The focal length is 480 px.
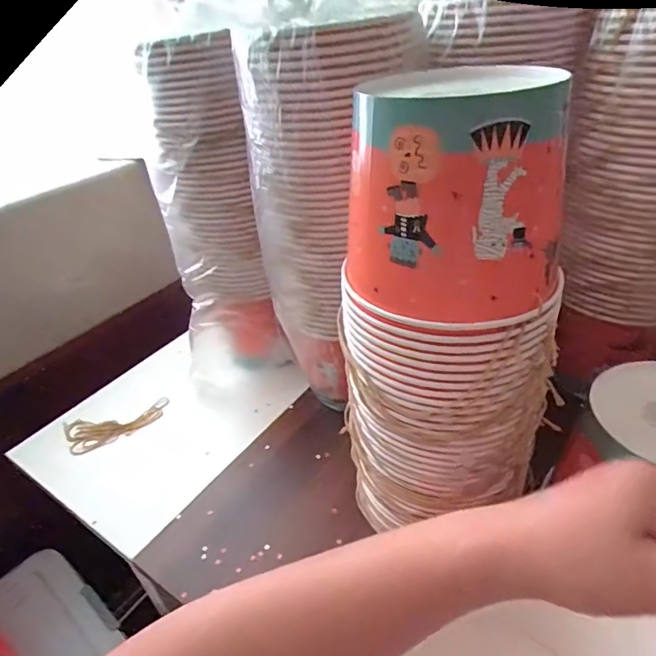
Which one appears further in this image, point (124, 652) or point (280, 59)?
point (280, 59)

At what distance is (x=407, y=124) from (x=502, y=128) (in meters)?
0.051

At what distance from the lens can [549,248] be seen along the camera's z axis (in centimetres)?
30.4

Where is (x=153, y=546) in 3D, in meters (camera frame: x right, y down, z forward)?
(-0.177, 0.221, 0.484)

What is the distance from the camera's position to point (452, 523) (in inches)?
9.66

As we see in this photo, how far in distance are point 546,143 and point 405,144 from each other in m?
0.080

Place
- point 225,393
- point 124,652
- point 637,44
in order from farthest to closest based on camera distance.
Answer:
point 225,393, point 637,44, point 124,652

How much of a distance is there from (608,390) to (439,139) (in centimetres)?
26.4

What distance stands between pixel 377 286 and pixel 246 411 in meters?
0.412

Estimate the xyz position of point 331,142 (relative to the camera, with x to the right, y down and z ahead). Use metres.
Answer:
(0.003, -0.166, 0.428)

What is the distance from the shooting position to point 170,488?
2.344 feet

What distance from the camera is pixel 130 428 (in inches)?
25.08

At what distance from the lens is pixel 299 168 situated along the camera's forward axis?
0.437m

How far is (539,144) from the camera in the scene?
0.884 feet

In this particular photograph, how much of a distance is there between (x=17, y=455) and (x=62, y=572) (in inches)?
14.85

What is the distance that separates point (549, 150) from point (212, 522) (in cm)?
45.8

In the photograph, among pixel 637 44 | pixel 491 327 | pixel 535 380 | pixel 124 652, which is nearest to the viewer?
pixel 124 652

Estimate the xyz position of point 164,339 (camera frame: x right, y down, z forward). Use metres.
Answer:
(-0.271, 0.020, 0.791)

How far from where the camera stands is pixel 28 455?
0.620 metres

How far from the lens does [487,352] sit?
1.048 feet

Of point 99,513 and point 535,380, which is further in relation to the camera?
point 99,513

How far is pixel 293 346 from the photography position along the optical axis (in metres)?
0.617

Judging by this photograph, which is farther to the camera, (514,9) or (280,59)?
(514,9)
